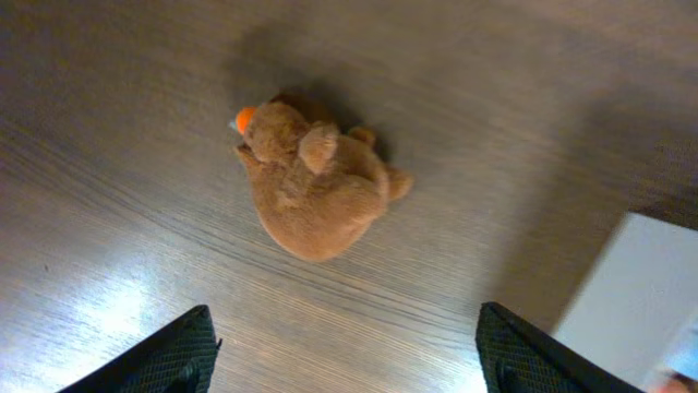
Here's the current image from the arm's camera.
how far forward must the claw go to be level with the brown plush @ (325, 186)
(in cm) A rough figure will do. 12
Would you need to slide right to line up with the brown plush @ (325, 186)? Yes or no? No
